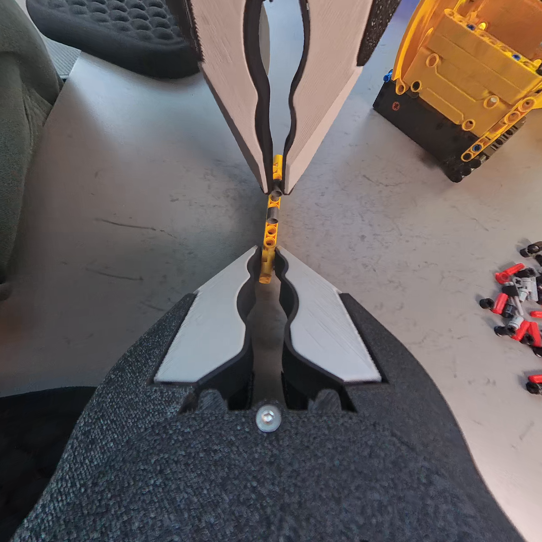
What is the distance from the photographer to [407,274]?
16.4 centimetres

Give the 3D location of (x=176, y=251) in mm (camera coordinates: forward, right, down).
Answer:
(158, -66, -14)

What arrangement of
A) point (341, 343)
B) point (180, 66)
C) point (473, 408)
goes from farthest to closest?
point (180, 66) → point (473, 408) → point (341, 343)

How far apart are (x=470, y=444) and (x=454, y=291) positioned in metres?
0.093

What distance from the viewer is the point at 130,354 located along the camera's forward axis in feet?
0.229

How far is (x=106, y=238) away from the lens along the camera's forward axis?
15.8 centimetres

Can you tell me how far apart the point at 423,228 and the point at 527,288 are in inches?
3.12

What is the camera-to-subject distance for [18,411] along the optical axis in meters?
0.112

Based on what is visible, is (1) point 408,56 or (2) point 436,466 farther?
(1) point 408,56

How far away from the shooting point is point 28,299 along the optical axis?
0.465ft

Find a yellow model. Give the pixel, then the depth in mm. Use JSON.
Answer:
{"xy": [469, 88], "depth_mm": 151}

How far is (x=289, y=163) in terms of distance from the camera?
0.115 m

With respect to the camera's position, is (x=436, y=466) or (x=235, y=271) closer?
(x=436, y=466)

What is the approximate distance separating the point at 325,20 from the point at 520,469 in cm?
24.0

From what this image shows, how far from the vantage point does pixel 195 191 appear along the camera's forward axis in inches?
6.85

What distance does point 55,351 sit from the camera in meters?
0.134

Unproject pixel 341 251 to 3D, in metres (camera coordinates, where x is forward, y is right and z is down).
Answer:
(0.167, 0.051, -0.015)

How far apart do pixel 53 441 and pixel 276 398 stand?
0.355 feet
